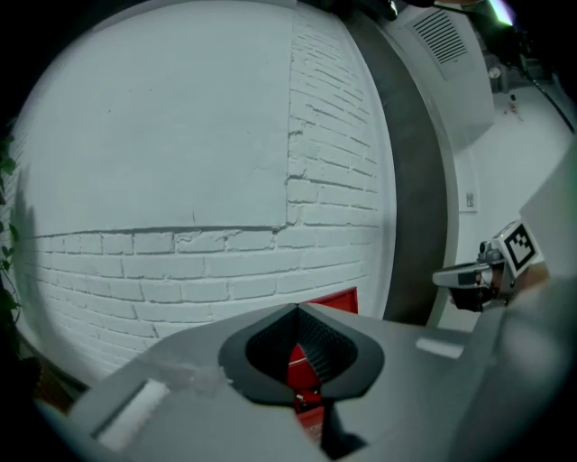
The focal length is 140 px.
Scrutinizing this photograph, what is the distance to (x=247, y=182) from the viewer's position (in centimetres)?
30.2

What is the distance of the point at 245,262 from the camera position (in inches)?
12.40

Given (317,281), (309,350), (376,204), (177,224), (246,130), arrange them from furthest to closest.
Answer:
(376,204) → (317,281) → (246,130) → (177,224) → (309,350)

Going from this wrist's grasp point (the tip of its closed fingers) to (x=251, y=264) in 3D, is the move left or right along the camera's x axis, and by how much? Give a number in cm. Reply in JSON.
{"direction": "left", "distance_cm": 10.5}

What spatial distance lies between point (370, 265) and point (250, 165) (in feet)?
1.713

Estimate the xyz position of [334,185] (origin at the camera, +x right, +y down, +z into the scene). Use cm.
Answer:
(13.2, -14.0, 39.2)

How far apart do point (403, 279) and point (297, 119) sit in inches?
26.44

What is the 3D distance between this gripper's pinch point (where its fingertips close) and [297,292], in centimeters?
28.8

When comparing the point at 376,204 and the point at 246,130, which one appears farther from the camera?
the point at 376,204

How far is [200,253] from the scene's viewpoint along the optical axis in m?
0.278

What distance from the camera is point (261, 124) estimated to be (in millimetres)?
298

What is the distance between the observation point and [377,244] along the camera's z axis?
1.565 feet

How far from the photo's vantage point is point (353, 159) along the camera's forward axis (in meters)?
0.414

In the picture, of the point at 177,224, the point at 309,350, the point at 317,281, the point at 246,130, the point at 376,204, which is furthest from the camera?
the point at 376,204

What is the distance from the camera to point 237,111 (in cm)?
27.3

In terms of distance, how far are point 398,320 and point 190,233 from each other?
77.7 centimetres

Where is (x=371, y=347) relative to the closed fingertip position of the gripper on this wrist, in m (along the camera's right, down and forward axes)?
(0.028, -0.001, -0.065)

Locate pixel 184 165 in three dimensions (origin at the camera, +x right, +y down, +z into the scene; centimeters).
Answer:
(-24.5, -15.1, 24.7)

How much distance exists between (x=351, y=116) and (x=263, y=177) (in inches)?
17.18

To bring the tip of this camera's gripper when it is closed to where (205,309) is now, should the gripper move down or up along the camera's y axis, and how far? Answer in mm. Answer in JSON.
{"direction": "down", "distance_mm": 147}

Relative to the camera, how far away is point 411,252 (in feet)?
1.331

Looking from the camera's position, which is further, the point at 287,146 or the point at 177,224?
the point at 287,146

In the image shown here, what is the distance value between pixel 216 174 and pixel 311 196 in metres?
0.246

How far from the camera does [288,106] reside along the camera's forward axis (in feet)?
1.045

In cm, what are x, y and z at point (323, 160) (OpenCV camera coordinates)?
(9.4, -21.1, 37.2)

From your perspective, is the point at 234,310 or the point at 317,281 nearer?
the point at 234,310

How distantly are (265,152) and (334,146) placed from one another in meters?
0.225
